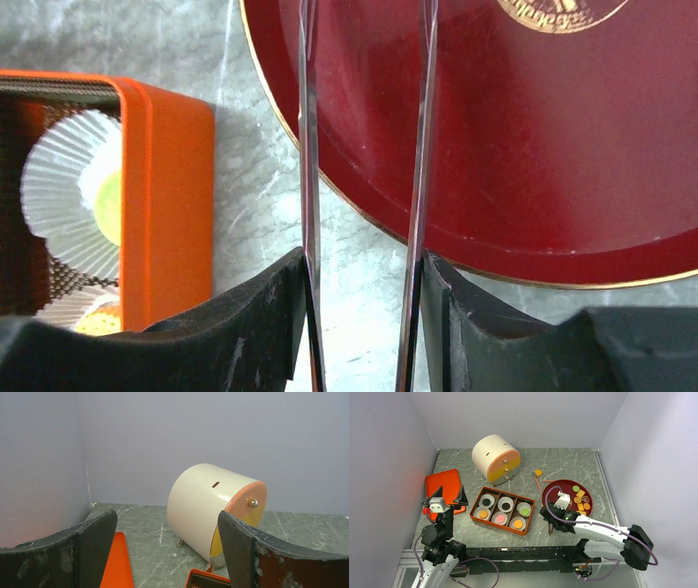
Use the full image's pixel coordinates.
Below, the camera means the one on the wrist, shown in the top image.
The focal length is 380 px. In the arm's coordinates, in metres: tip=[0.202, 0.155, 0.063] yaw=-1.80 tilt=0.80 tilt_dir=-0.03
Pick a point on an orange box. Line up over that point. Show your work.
Orange box: pixel (167, 193)
Going straight down, the gripper lands at: (391, 236)
Gap right in the picture ≈ -0.101 m
Gap up in the picture ≈ 0.024 m
Picture right, in the arm's axes = (cos(yaw), sin(yaw)) = (cos(-1.80), sin(-1.80)) = (-0.227, -0.974)
Picture up, in the arm's axes = (-sin(yaw), cos(yaw)) = (0.974, -0.227)
Move = gap right × picture right + gap up × picture up = -0.101 × (-0.227, -0.974) + 0.024 × (0.974, -0.227) = (0.046, 0.093) m
Goal = tip + move = (0.202, 0.155) + (0.046, 0.093) = (0.248, 0.248) m
Distance to move = √(0.046² + 0.093²) = 0.104 m
Lined up already (within 0.02 m)? 0.104 ≥ 0.02, so no
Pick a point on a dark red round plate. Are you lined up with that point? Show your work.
Dark red round plate: pixel (546, 175)
Going straight down, the gripper lands at: (391, 236)
Gap right in the picture ≈ 0.076 m
Gap up in the picture ≈ 0.031 m
Picture right, in the arm's axes = (cos(yaw), sin(yaw)) = (cos(-1.80), sin(-1.80)) = (-0.227, -0.974)
Picture up, in the arm's axes = (-sin(yaw), cos(yaw)) = (0.974, -0.227)
Move = gap right × picture right + gap up × picture up = 0.076 × (-0.227, -0.974) + 0.031 × (0.974, -0.227) = (0.013, -0.081) m
Goal = tip + move = (0.202, 0.155) + (0.013, -0.081) = (0.215, 0.074) m
Distance to move = √(0.013² + (-0.081)²) = 0.082 m
Lined up (within 0.02 m)? 0.082 ≥ 0.02, so no
